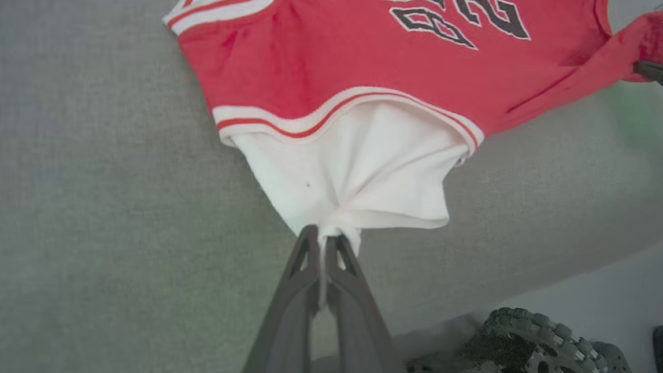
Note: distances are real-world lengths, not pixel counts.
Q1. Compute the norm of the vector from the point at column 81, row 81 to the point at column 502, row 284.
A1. approx. 306 millimetres

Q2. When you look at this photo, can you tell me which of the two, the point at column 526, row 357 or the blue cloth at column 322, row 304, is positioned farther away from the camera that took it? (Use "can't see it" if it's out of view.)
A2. can't see it

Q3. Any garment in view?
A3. yes

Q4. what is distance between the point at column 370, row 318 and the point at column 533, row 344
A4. approx. 551 millimetres

